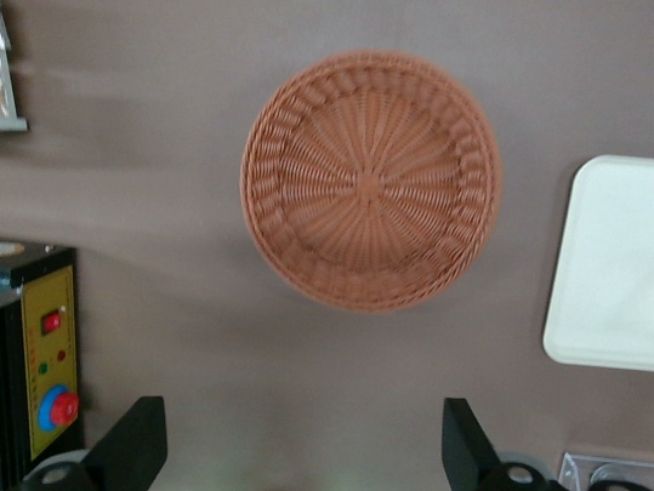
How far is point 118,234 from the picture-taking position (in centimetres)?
62.9

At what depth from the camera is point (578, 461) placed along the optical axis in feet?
2.082

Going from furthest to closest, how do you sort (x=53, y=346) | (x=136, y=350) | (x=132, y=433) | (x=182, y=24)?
(x=136, y=350) → (x=53, y=346) → (x=182, y=24) → (x=132, y=433)

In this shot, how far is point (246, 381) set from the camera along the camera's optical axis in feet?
2.160

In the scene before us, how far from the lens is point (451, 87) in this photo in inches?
19.38

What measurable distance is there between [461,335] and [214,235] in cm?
34.9

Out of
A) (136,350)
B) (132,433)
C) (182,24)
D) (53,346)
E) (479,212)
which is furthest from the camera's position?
(136,350)

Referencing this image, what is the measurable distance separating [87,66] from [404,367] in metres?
0.554

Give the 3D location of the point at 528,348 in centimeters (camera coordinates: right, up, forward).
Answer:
(26.5, -13.6, 60.7)

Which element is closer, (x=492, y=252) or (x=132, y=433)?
(x=132, y=433)

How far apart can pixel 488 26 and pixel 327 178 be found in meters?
0.252

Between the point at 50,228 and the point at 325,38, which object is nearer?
the point at 325,38

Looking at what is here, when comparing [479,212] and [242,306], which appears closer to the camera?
[479,212]

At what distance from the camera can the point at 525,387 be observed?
61.9 cm

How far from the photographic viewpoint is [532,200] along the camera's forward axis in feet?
1.853

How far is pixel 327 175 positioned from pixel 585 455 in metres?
0.524

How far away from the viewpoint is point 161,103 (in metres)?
0.585

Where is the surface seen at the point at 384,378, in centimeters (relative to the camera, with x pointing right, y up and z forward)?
(7.8, -18.2, 63.7)

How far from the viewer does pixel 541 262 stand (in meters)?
0.580

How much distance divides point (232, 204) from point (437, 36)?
0.316 meters

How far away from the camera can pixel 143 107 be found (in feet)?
1.930

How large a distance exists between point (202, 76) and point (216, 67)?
0.021 m

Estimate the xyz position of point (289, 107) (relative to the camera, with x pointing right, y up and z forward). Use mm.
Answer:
(-42, 155, 532)
